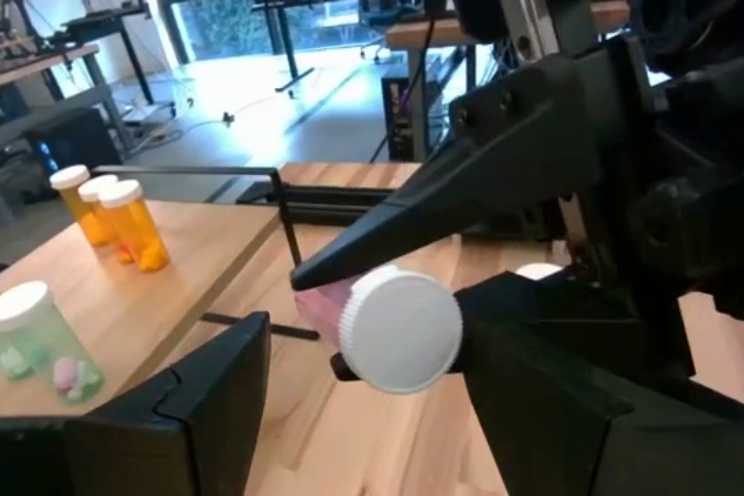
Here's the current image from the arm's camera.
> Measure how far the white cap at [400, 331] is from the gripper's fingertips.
0.7 inches
